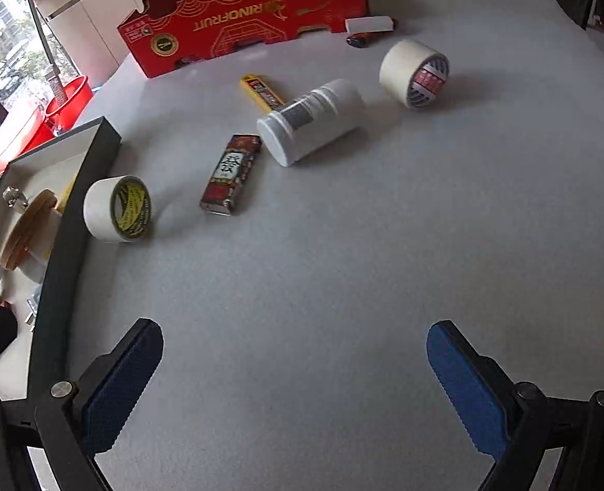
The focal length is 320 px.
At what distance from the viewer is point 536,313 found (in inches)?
5.81

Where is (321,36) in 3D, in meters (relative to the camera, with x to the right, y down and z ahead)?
(0.024, -0.238, 0.308)

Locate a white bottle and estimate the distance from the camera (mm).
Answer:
(311,120), 196 mm

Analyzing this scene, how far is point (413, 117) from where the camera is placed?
0.743 ft

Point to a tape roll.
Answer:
(117, 210)

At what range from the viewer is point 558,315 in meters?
0.143

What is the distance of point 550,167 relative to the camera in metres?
0.184

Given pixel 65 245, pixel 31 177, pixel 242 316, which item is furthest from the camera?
pixel 31 177

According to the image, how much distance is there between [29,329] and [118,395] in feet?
0.753

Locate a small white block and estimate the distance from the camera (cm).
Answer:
[368,25], 27.4 cm

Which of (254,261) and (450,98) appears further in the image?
(450,98)

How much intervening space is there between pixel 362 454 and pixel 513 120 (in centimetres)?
26.5

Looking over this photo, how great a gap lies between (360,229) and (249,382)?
0.365 feet

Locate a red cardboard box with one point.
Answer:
(249, 21)

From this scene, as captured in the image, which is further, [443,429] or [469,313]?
[469,313]

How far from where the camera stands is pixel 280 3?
0.270 meters

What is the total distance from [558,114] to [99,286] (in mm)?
420

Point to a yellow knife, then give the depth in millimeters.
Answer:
(262, 91), 261 millimeters

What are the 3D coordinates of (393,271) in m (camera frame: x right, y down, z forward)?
(0.052, 0.015, 0.178)

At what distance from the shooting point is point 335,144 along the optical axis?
0.227 m

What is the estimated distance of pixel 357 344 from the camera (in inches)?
6.45

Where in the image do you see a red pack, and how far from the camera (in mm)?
(232,175), 218 mm

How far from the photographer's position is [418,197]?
19.6 cm
